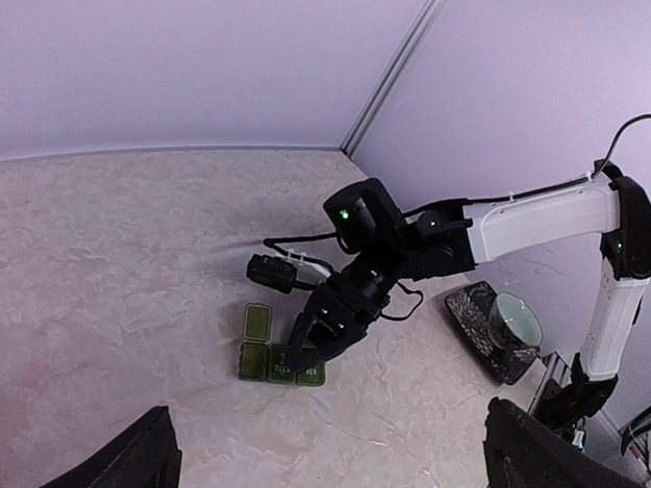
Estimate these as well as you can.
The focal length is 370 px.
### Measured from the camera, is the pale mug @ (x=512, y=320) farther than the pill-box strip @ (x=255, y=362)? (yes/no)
Yes.

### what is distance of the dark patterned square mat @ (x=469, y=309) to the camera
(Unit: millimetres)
~627 mm.

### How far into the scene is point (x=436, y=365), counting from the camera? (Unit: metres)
~0.50 m.

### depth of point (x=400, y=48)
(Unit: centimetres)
~80 cm.

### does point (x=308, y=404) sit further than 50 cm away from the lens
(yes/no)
No.

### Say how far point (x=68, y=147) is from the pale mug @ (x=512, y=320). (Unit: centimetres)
~80 cm.

